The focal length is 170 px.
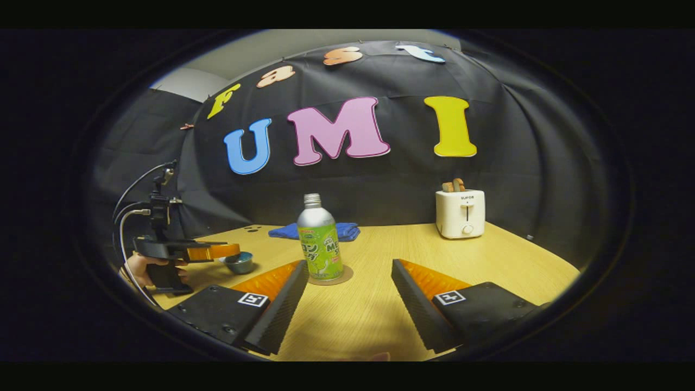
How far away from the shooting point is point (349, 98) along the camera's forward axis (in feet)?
1.53

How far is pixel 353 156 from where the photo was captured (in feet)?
1.75

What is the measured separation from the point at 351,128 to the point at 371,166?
6.66 inches

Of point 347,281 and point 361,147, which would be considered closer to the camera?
point 347,281

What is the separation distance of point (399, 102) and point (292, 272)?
2.088ft

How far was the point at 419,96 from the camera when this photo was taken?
0.41m

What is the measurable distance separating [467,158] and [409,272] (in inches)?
22.80

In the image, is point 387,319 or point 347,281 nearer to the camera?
point 387,319

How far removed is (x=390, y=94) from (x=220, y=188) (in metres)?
0.92

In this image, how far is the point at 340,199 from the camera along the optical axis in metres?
0.59

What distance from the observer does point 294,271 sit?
11.8cm

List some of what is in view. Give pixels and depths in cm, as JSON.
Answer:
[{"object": "cup", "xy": [239, 262], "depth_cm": 25.6}]

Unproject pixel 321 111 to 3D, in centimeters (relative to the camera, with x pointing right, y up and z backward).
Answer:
(-9.7, 40.8, -49.4)

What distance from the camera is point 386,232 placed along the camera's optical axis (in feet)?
1.65

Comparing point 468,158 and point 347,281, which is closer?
point 347,281

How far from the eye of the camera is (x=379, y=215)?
588mm

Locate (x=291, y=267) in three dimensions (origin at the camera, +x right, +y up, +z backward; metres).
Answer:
(-0.048, -0.058, -0.127)

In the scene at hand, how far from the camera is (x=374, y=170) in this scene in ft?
1.79
